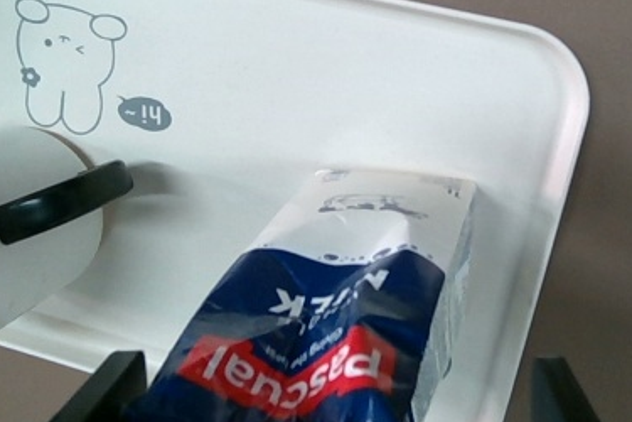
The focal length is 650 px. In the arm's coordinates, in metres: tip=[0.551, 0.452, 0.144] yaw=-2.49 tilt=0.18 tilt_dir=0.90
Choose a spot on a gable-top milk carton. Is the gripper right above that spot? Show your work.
Gable-top milk carton: pixel (332, 358)
Spot straight below the gripper: (345, 372)
Offset right in the image ≈ 0.003 m
Offset up in the image ≈ 0.013 m
Image right, in the arm's axes = (cos(yaw), sin(yaw)) = (cos(-2.49), sin(-2.49)) = (-0.795, -0.606)
Image up, in the arm's axes = (-sin(yaw), cos(yaw)) = (0.606, -0.795)
Move = offset right · image right + offset up · image up = 0.003 · (-0.795, -0.606) + 0.013 · (0.606, -0.795) = (0.005, -0.012) m
New position = tip + move = (0.551, 0.452) + (0.005, -0.012) = (0.556, 0.440) m
Distance to move = √(0.005² + (-0.012)²) = 0.013 m
Lined up (within 0.02 m)? 0.013 < 0.02, so yes
